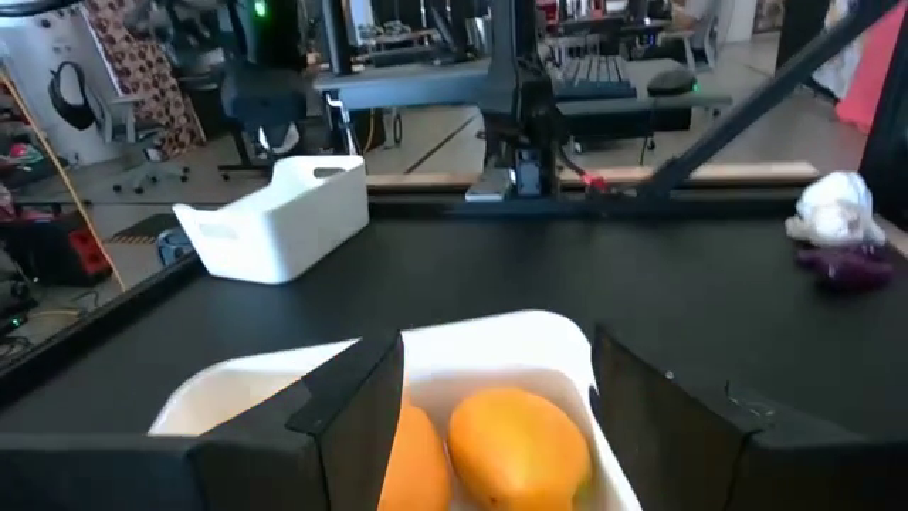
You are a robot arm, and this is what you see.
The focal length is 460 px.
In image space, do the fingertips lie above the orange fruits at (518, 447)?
Yep.
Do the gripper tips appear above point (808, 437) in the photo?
Yep.
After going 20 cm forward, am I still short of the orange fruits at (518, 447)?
Nope.
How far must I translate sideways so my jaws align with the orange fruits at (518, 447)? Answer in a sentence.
Compared with the fingertips, the orange fruits at (518, 447) sits off to the side by 16 mm right.
